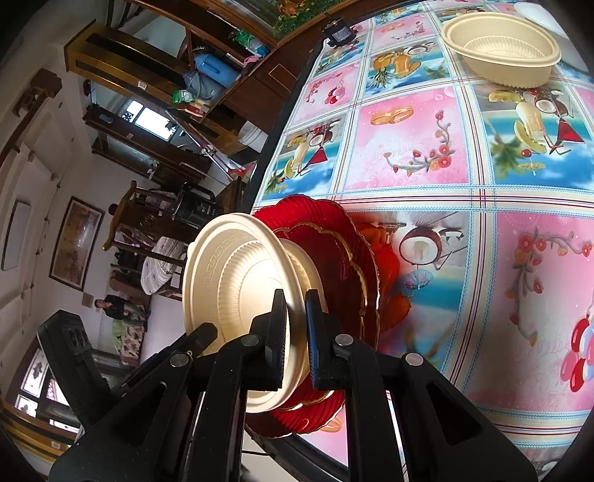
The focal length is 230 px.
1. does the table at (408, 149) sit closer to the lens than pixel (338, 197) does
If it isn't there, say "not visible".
yes
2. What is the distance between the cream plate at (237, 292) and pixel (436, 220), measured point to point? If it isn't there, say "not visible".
Roughly 17.5 centimetres in a straight line.
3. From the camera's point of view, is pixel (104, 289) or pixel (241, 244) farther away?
Pixel (104, 289), I'd say.
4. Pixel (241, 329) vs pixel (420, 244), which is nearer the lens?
The nearer one is pixel (420, 244).
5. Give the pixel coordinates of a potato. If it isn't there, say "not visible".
not visible
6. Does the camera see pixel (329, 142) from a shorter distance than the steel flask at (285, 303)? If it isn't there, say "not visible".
not visible
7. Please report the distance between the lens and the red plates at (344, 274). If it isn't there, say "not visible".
15.1 centimetres, roughly.
